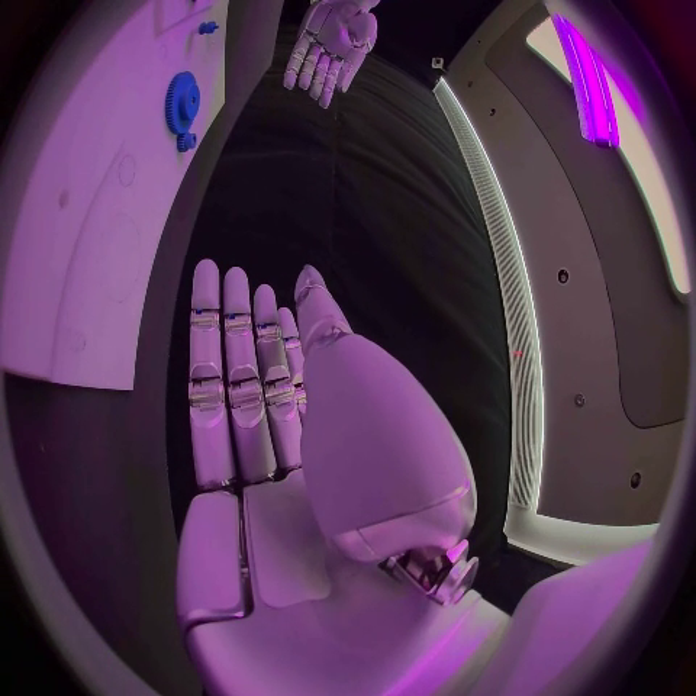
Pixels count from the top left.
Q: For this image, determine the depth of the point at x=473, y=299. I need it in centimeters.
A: 97.3 cm
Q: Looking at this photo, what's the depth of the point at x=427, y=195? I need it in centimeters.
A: 95.2 cm
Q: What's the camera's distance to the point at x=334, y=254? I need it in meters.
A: 0.645 m
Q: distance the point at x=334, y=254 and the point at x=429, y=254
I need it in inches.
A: 20.2 in
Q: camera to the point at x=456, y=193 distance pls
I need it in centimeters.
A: 113.5 cm
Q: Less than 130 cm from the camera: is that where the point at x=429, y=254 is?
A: yes
